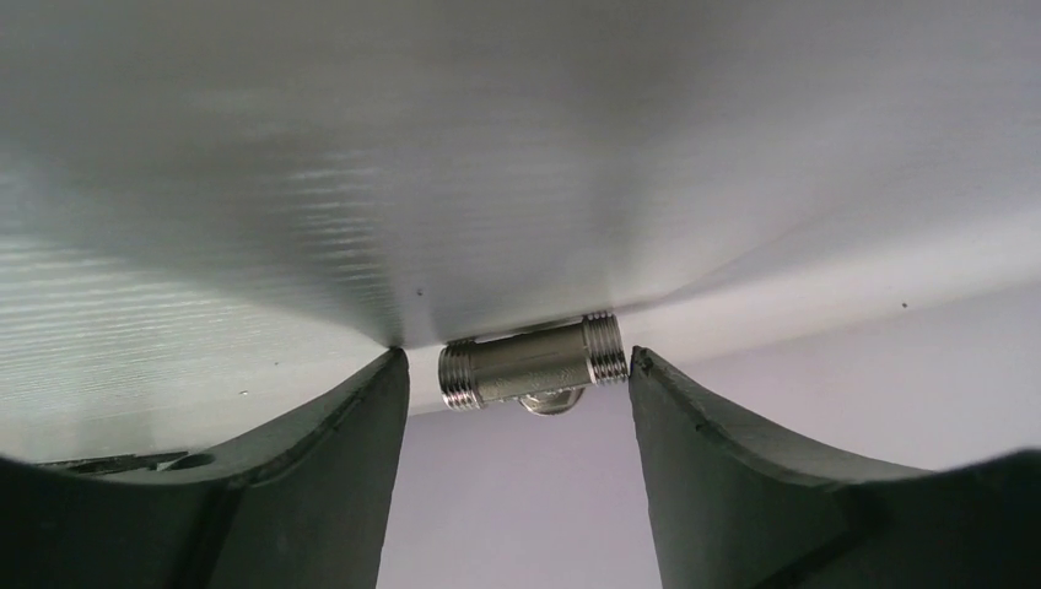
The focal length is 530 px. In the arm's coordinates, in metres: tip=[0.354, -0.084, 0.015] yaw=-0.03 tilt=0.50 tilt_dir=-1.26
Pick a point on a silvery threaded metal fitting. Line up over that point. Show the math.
Silvery threaded metal fitting: pixel (537, 367)
Where the gripper would land: (517, 359)
Error right in the image ≈ 0.005 m
Error up in the image ≈ 0.001 m
Image right, in the arm's axes = (cos(yaw), sin(yaw)) = (cos(-0.03), sin(-0.03)) = (1.000, -0.030)
Image up, in the arm's axes = (-sin(yaw), cos(yaw)) = (0.030, 1.000)
Move = error right * image right + error up * image up = 0.005 * (1.000, -0.030) + 0.001 * (0.030, 1.000) = (0.005, 0.001) m
New position = tip + move = (0.354, -0.084) + (0.005, 0.001) = (0.359, -0.083) m
Distance to move = sqrt(0.005^2 + 0.001^2) = 0.005 m
Already lined up (within 0.02 m)? 0.005 < 0.02, so yes
